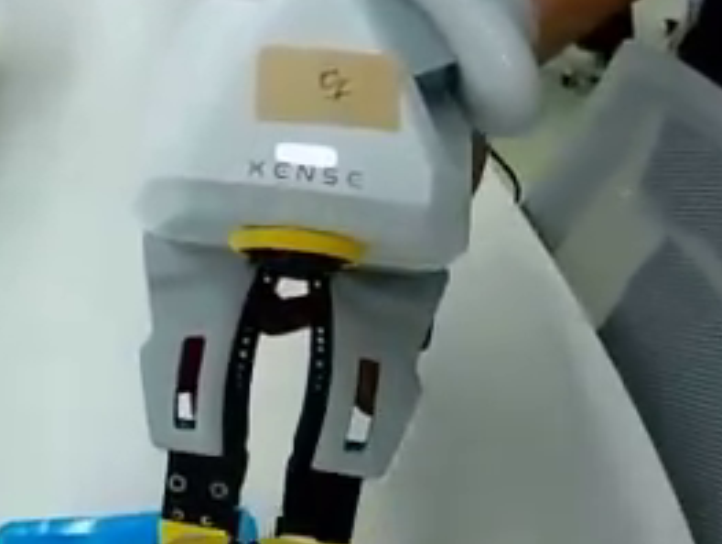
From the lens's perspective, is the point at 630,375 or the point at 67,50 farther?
the point at 67,50

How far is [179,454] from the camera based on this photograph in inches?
6.08

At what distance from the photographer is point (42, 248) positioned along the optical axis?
0.394m

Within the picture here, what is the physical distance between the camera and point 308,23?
101 mm

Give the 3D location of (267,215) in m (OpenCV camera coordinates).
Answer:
(-0.016, -0.010, 0.099)

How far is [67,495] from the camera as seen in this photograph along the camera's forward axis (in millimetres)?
270

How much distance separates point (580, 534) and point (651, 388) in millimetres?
152

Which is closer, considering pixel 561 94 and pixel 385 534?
pixel 385 534

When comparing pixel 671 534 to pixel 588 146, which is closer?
pixel 671 534

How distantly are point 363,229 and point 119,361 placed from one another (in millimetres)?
282

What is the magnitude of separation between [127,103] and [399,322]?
485 millimetres

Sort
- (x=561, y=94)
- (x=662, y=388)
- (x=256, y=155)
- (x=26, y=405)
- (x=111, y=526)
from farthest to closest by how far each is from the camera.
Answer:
1. (x=561, y=94)
2. (x=662, y=388)
3. (x=26, y=405)
4. (x=111, y=526)
5. (x=256, y=155)

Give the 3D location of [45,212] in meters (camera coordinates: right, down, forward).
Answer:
(-0.256, -0.050, 0.421)

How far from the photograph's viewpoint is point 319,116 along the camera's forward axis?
0.315ft

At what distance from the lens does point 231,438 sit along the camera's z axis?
0.523 feet

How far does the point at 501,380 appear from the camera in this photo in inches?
13.38

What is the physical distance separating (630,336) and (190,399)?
35.8cm

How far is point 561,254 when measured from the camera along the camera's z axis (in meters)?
0.443

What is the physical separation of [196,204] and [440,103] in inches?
2.18

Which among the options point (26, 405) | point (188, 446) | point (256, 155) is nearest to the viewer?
point (256, 155)

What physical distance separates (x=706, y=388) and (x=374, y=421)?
293 millimetres

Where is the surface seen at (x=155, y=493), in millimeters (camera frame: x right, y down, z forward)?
(-106, 119, 278)

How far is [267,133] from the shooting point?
0.310 ft
